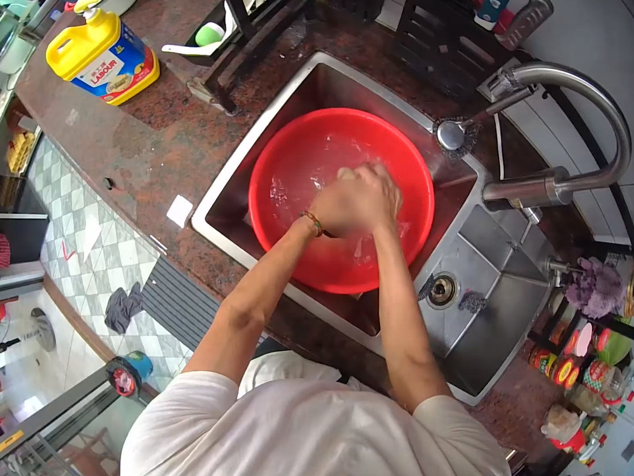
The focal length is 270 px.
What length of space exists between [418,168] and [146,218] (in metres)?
0.574

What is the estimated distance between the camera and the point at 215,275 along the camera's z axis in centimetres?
45.9

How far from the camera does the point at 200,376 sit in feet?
0.766

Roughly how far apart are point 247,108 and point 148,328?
4.648 ft

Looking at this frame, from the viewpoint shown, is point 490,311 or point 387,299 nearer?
point 387,299

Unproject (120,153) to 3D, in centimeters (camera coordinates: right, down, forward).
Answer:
(-42.1, -18.3, 44.8)

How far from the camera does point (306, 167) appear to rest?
24.00 inches

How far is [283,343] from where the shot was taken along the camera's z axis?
1.531 feet

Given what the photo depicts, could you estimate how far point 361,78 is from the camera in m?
0.445

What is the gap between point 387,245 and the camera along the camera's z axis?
0.407 meters

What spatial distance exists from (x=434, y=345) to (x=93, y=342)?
2.030m

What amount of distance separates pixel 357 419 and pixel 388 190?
325 mm

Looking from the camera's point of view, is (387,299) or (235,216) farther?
(235,216)

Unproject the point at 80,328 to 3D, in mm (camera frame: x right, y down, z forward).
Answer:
(-1651, 655, 1274)

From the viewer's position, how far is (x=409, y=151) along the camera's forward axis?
0.541 m

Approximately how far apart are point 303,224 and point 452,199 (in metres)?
0.375

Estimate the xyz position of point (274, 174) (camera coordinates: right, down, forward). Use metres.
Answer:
(-0.096, -0.145, 0.597)

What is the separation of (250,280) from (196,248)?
5.94 inches

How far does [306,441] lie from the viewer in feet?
0.637

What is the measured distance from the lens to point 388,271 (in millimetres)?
402
